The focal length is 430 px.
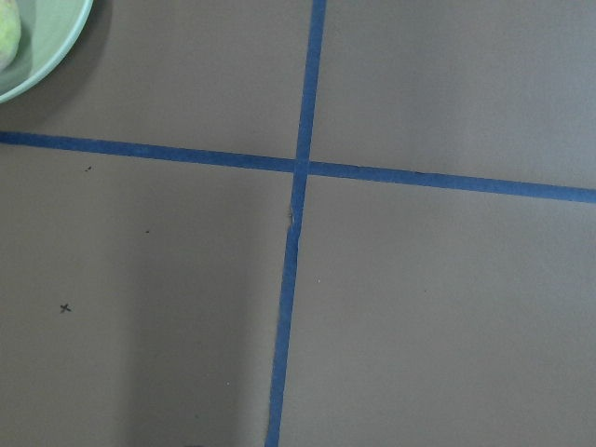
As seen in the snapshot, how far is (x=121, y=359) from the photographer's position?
0.325m

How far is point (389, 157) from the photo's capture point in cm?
32.0

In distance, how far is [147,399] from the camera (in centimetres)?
32.5

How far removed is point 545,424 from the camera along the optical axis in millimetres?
321

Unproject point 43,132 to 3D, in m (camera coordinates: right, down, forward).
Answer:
(-0.193, -0.067, 0.324)

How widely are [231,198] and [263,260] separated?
52 millimetres

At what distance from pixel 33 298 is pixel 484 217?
0.345m

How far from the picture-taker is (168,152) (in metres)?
0.323

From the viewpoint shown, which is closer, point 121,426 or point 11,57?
point 11,57

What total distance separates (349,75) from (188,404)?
275 millimetres

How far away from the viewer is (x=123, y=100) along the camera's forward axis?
0.323 meters

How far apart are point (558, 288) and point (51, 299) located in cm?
38.0

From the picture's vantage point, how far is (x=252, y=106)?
1.054ft

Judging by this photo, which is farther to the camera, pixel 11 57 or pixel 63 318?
pixel 63 318

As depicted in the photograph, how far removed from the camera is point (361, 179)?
12.64 inches

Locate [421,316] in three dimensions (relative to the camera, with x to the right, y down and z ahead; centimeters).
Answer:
(9.1, 7.0, 32.1)

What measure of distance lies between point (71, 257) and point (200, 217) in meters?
0.103

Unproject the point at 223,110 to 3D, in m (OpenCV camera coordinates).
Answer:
(-0.057, -0.083, 0.322)

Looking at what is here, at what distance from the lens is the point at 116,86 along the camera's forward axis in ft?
1.058

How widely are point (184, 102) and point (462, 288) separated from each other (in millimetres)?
249
